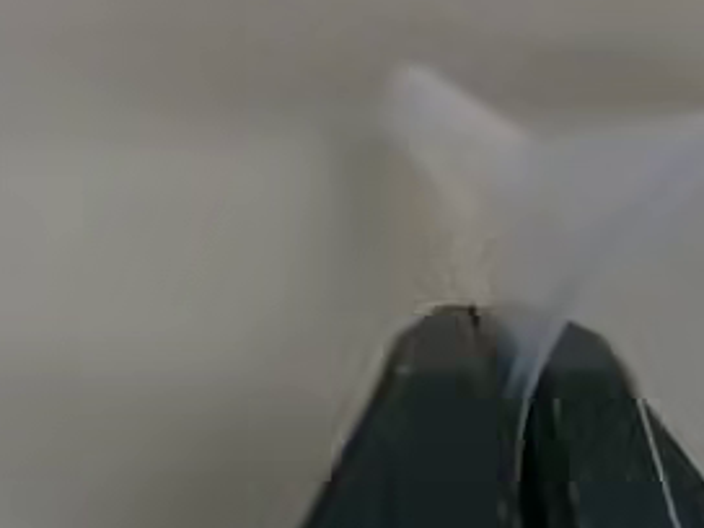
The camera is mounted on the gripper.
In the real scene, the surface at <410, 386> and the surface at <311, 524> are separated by 12 millimetres, point to point.
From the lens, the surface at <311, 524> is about 64 millimetres away.
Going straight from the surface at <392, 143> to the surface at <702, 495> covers 72 millimetres.
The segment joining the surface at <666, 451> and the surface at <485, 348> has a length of 15 millimetres.
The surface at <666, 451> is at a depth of 69 millimetres.
